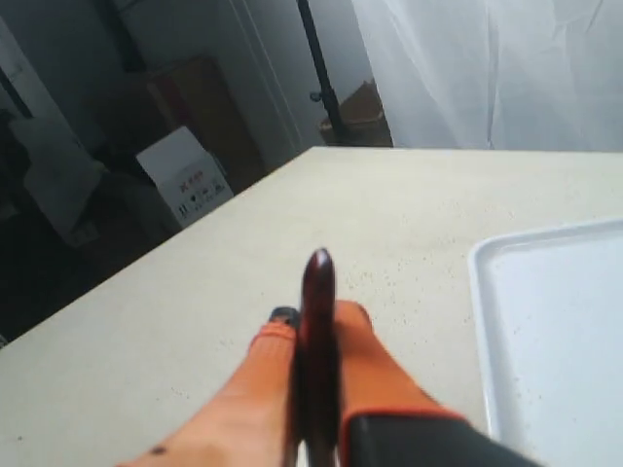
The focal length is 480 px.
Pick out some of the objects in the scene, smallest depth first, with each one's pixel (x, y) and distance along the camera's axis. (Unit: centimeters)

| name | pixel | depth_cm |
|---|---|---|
| white plastic tray | [548, 305] | 34.6 |
| white plastic sheet | [496, 74] | 69.8 |
| black metal pole | [327, 94] | 92.6 |
| brown cardboard box | [362, 113] | 95.6 |
| white paper box | [187, 177] | 146.5 |
| brown cardboard box | [193, 93] | 168.1 |
| black metal pole | [131, 58] | 214.1 |

